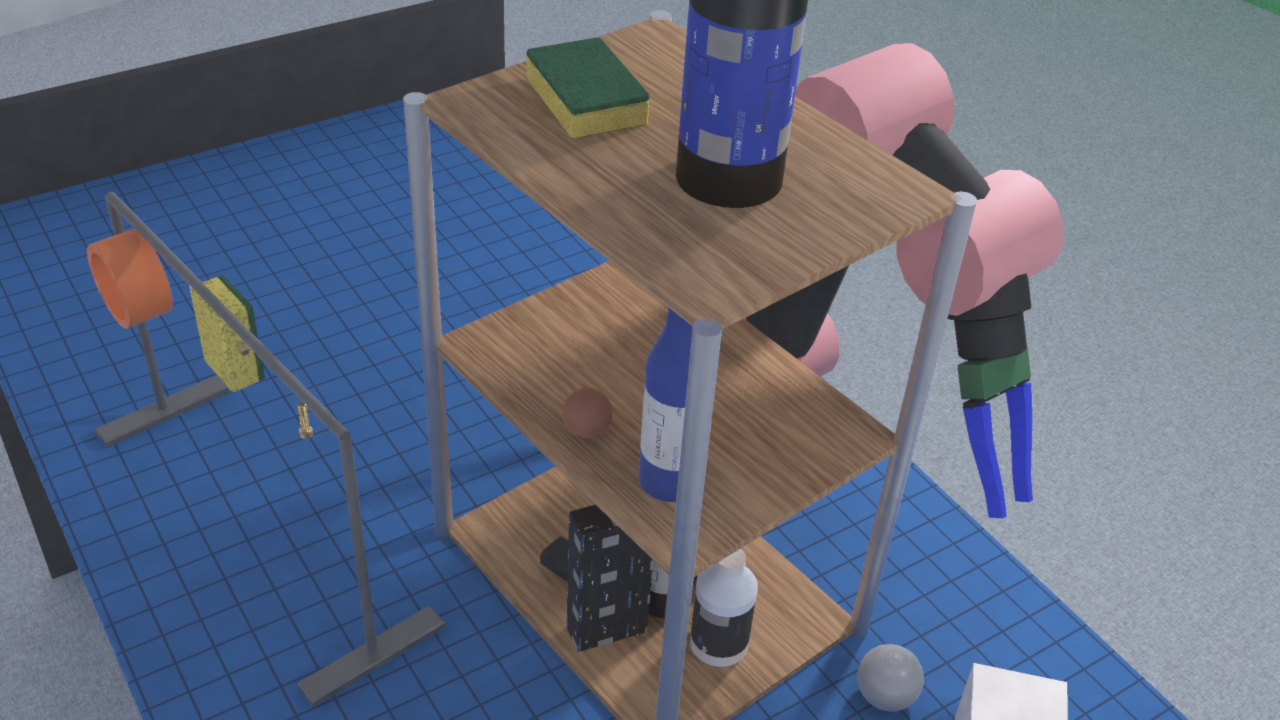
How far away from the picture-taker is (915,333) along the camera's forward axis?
3.10m

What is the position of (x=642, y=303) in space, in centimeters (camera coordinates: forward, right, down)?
(143.0, 0.3, -5.9)

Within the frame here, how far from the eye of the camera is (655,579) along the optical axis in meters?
1.43

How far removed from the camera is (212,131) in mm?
2106

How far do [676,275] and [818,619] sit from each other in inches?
23.47

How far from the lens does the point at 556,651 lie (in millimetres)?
1433

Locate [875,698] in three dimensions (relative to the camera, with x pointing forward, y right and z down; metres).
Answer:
(1.370, 0.236, 0.339)

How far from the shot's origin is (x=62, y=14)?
400.5cm

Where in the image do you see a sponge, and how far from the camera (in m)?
[587, 87], 1.159 m

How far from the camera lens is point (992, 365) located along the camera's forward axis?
52.12 inches

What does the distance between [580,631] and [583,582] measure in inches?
3.04

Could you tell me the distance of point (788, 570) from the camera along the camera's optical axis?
5.001 ft

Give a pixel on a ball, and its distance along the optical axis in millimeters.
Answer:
(587, 412), 1243 millimeters

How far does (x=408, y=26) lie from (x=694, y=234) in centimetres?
128.2

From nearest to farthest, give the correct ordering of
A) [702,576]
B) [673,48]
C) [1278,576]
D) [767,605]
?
[673,48]
[702,576]
[767,605]
[1278,576]

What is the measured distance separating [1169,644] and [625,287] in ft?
5.00

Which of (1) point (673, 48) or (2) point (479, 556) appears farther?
(2) point (479, 556)

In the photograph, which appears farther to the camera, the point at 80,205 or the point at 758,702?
the point at 80,205

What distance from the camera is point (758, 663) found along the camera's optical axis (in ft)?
4.68
